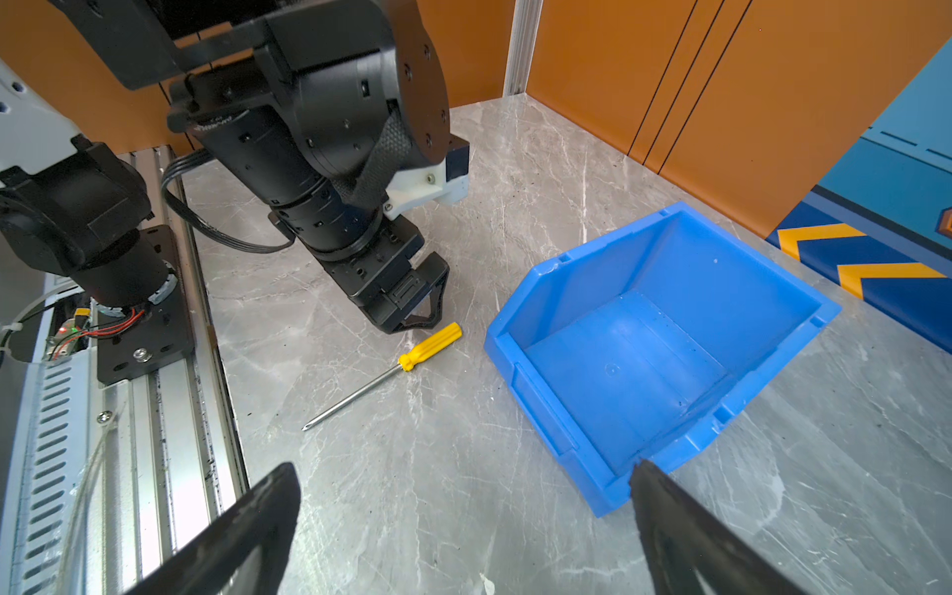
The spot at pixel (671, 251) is 3 inches above the table.
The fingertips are 8 inches off the table.
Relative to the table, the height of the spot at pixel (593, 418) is 0 inches.
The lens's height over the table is 12 inches.
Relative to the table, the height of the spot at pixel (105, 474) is 0 inches.
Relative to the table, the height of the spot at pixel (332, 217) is 6 inches.
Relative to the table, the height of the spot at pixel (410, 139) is 9 inches.
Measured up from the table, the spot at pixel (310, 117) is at 9 inches.
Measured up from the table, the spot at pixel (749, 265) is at 4 inches.
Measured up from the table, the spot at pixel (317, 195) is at 7 inches.
